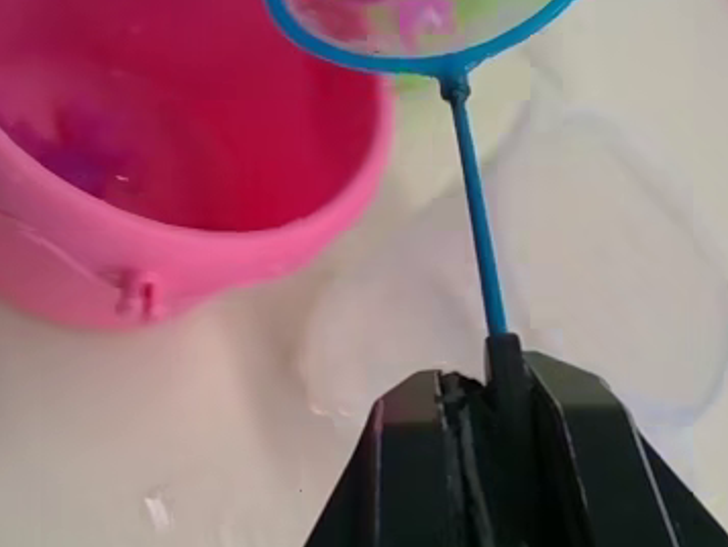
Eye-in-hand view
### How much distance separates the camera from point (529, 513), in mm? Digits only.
69

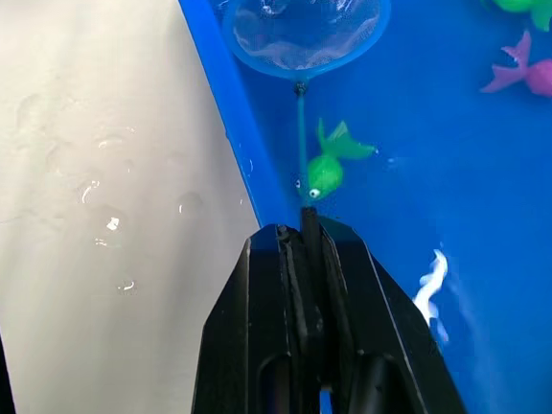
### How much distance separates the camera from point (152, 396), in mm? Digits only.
171

